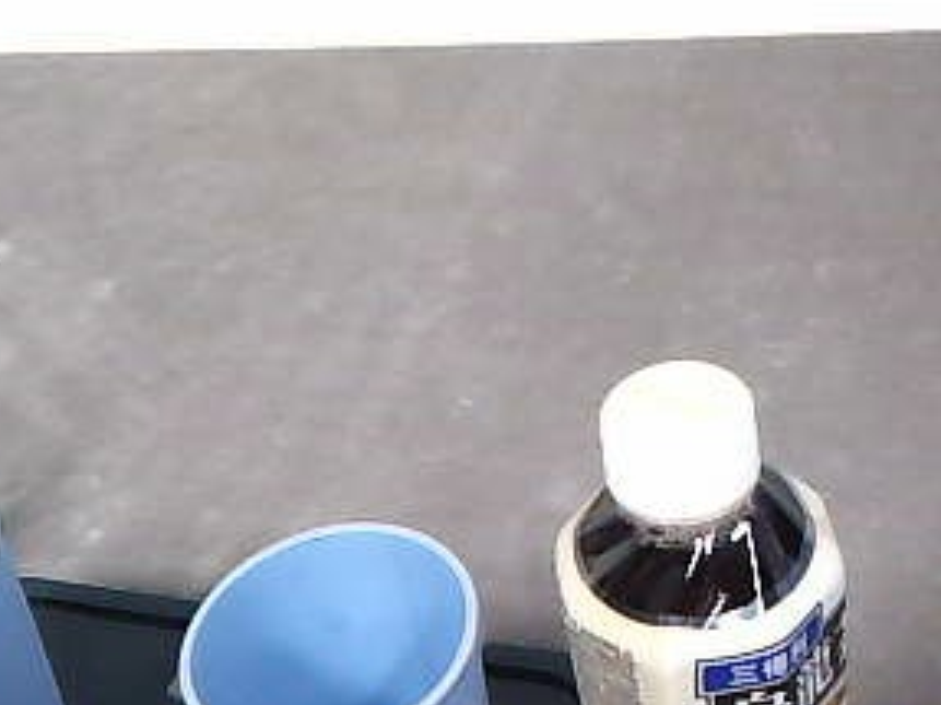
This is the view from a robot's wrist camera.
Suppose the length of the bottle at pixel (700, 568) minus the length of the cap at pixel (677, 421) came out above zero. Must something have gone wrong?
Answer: no
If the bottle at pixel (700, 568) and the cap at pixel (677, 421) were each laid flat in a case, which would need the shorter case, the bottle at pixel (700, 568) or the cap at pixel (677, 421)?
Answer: the cap
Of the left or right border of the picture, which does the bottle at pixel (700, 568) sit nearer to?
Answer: right
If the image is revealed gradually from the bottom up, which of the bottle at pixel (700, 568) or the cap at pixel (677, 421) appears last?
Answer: the cap
